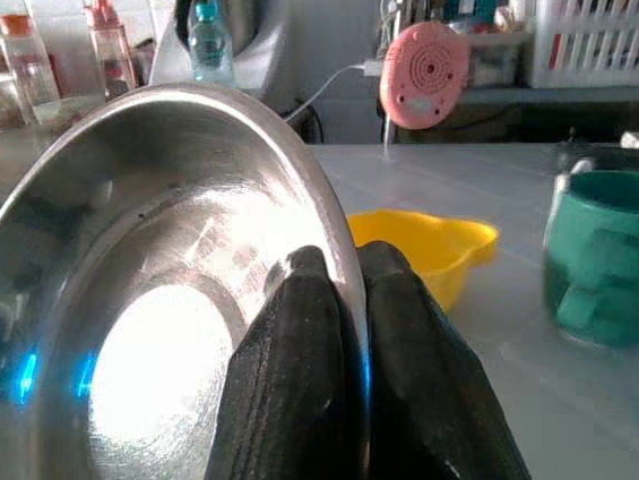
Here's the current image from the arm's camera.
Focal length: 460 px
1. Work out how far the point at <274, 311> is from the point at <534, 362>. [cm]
24.9
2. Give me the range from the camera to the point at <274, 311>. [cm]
7.1
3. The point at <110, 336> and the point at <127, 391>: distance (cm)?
2.2
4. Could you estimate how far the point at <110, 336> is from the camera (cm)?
15.9
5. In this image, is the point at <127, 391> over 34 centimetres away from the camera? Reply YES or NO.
NO
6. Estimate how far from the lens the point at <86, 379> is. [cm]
15.8
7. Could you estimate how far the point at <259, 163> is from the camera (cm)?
12.0
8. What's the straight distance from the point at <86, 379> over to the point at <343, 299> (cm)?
12.6
